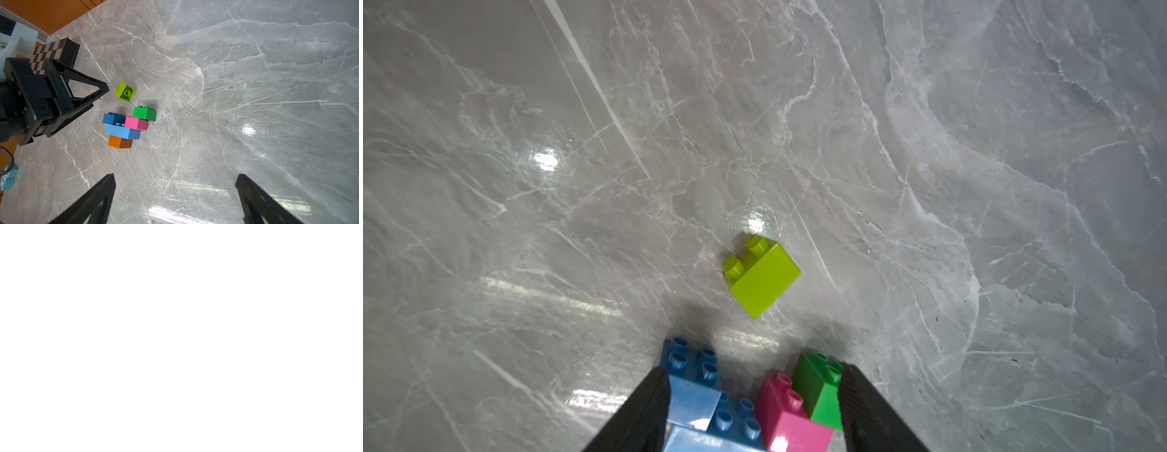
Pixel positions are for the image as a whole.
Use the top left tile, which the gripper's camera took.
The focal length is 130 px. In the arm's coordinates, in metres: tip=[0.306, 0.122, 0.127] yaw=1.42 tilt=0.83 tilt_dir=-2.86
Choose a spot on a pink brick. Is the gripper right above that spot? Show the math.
Pink brick: at (136, 124)
Where the gripper would land: (206, 163)
Gap right in the picture ≈ -0.118 m
Gap up in the picture ≈ 0.060 m
Picture right, in the arm's axes = (cos(yaw), sin(yaw)) = (cos(1.42), sin(1.42)) = (0.150, 0.989)
Picture up, in the arm's axes = (-sin(yaw), cos(yaw)) = (-0.989, 0.150)
Move = gap right × picture right + gap up × picture up = -0.118 × (0.150, 0.989) + 0.060 × (-0.989, 0.150) = (-0.077, -0.108) m
Target = tip + move = (0.306, 0.122) + (-0.077, -0.108) = (0.229, 0.014) m
Distance to move = √((-0.077)² + (-0.108)²) = 0.133 m
Lined up (within 0.02 m)? 0.133 ≥ 0.02, so no
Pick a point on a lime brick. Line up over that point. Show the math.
Lime brick: at (126, 92)
Where the gripper would land: (206, 163)
Gap right in the picture ≈ -0.162 m
Gap up in the picture ≈ 0.129 m
Picture right, in the arm's axes = (cos(yaw), sin(yaw)) = (cos(1.42), sin(1.42)) = (0.150, 0.989)
Picture up, in the arm's axes = (-sin(yaw), cos(yaw)) = (-0.989, 0.150)
Move = gap right × picture right + gap up × picture up = -0.162 × (0.150, 0.989) + 0.129 × (-0.989, 0.150) = (-0.152, -0.141) m
Target = tip + move = (0.306, 0.122) + (-0.152, -0.141) = (0.154, -0.019) m
Distance to move = √((-0.152)² + (-0.141)²) = 0.207 m
Already lined up (within 0.02 m)? 0.207 ≥ 0.02, so no
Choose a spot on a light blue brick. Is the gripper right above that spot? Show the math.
Light blue brick: at (122, 131)
Where the gripper would land: (206, 163)
Gap right in the picture ≈ -0.152 m
Gap up in the picture ≈ 0.048 m
Picture right, in the arm's axes = (cos(yaw), sin(yaw)) = (cos(1.42), sin(1.42)) = (0.150, 0.989)
Picture up, in the arm's axes = (-sin(yaw), cos(yaw)) = (-0.989, 0.150)
Move = gap right × picture right + gap up × picture up = -0.152 × (0.150, 0.989) + 0.048 × (-0.989, 0.150) = (-0.070, -0.143) m
Target = tip + move = (0.306, 0.122) + (-0.070, -0.143) = (0.236, -0.021) m
Distance to move = √((-0.070)² + (-0.143)²) = 0.159 m
Lined up (within 0.02 m)? 0.159 ≥ 0.02, so no
